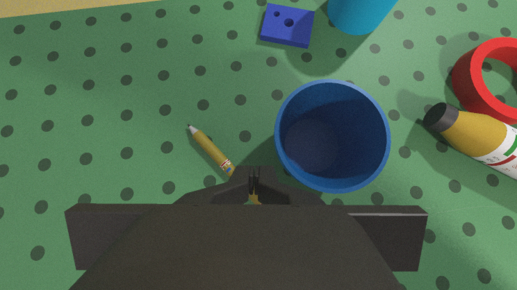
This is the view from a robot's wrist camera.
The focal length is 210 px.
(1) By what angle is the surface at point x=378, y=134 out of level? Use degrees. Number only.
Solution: 89
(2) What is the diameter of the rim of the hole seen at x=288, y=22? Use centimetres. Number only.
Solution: 1.2
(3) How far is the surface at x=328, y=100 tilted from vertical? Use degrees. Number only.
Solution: 7
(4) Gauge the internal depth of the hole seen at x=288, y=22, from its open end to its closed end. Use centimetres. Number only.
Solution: 0.9
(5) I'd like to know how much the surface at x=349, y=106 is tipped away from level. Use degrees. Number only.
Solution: 85
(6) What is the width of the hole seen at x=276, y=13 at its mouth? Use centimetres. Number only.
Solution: 0.8
